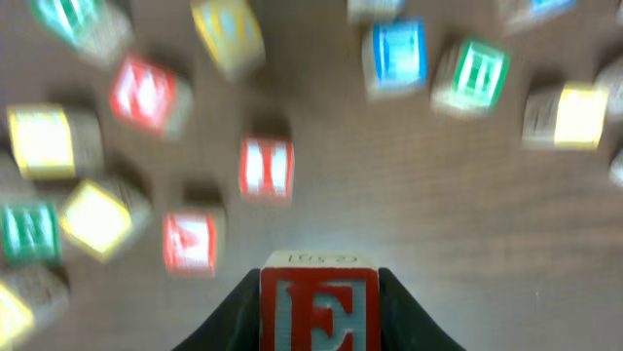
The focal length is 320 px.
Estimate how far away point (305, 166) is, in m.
0.213
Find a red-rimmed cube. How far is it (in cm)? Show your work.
Pixel: (267, 159)
Opposite edges: (241, 167), (293, 171)
Span in pixels = sqrt((293 - 241)^2 + (171 - 167)^2) = 52 px
Physical span ≈ 3.0 cm
Distance from the camera = focal length * physical span / span in pixels = 320 * 3.0 / 52 = 18.5 cm
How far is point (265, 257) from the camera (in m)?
0.218
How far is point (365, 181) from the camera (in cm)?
21.4
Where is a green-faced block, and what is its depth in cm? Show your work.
Pixel: (31, 238)
Opposite edges: (28, 204), (33, 260)
Span in pixels = sqrt((33 - 28)^2 + (260 - 204)^2) = 56 px
Physical span ≈ 3.3 cm
Distance from the camera = focal length * physical span / span in pixels = 320 * 3.3 / 56 = 18.9 cm
